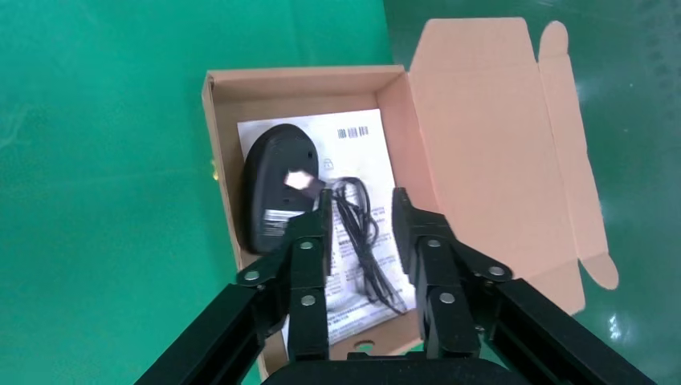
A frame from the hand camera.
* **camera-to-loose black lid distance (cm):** No loose black lid visible
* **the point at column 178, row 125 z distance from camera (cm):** 28.0
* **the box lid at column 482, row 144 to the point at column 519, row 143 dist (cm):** 4.8
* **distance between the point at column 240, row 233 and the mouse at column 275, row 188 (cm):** 4.6
